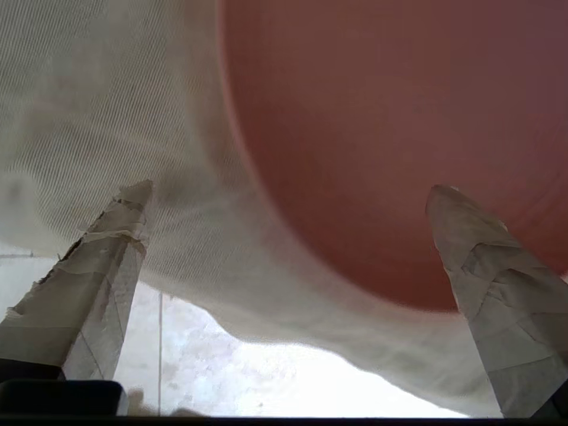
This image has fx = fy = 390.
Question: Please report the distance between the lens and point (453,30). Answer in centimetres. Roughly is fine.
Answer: 16 cm

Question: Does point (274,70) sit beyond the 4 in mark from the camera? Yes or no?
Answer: yes

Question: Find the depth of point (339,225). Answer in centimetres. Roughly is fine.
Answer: 16 cm

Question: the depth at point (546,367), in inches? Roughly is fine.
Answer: 3 in

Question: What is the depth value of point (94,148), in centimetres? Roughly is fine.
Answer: 13 cm

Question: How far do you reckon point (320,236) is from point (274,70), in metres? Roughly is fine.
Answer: 0.06 m

